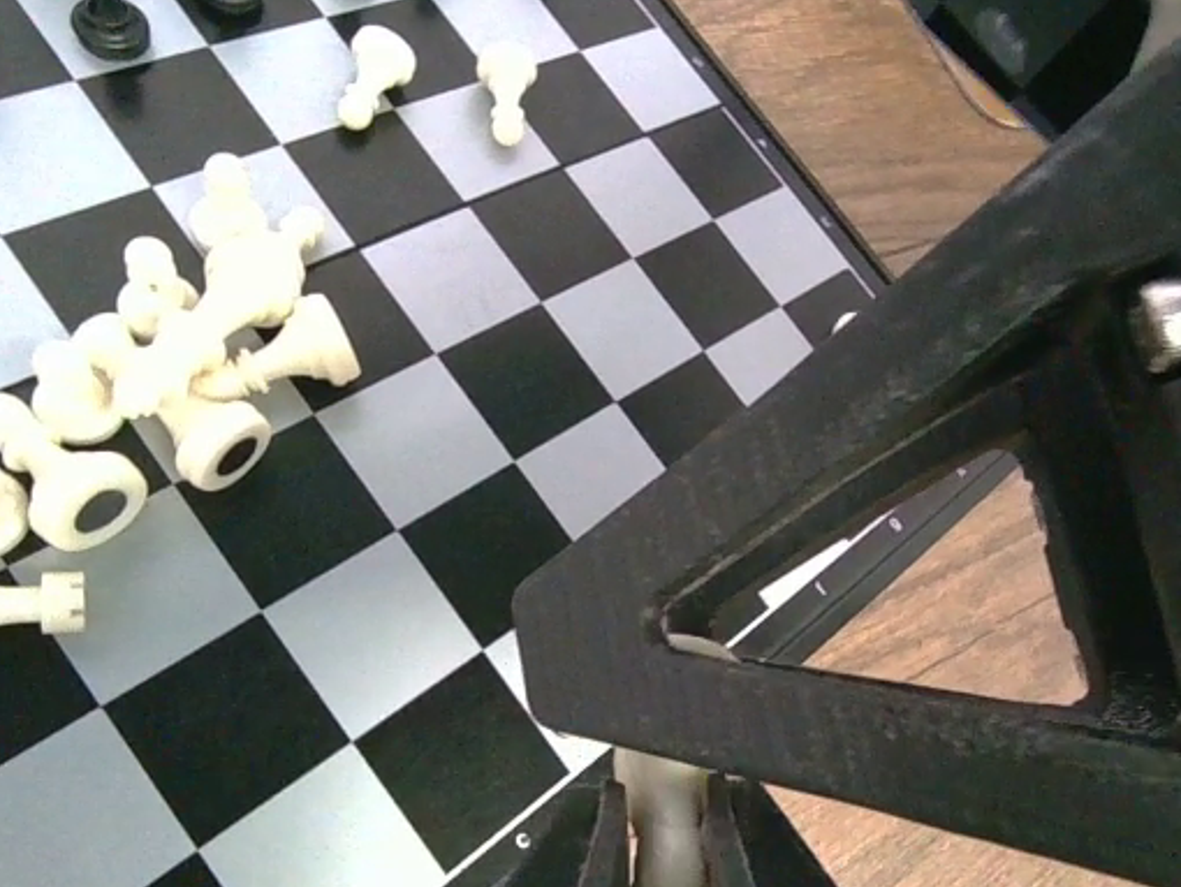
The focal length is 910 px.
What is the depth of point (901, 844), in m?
0.231
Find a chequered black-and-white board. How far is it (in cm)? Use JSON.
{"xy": [279, 763], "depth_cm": 17.1}
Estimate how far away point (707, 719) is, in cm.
8.3
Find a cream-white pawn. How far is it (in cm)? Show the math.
Position in the image: (383, 56)
Opposite edges: (369, 126), (388, 28)
Span in pixels = √((388 - 369)² + (126 - 28)²) = 100 px
Actual span ≈ 2.4 cm
Distance = focal length · actual span / span in pixels = 910 · 2.4 / 100 = 21.8 cm
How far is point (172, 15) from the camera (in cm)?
22.0
